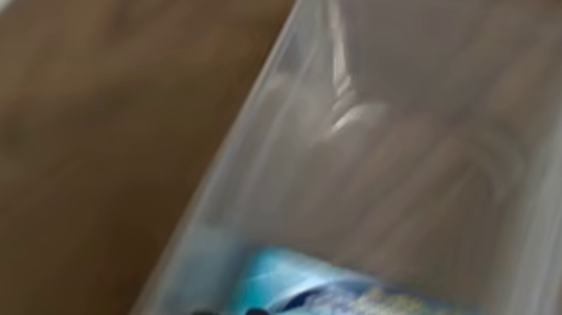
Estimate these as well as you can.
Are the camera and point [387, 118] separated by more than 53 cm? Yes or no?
No.
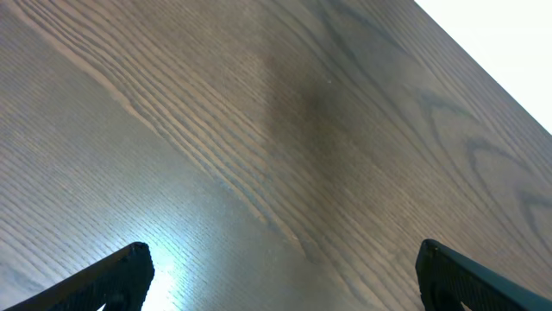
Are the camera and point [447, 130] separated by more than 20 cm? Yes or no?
Yes.
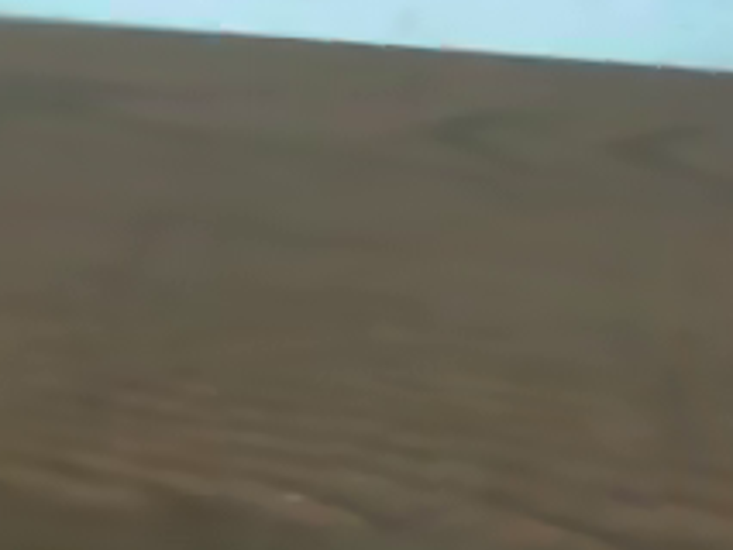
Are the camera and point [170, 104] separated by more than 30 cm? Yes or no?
Yes.
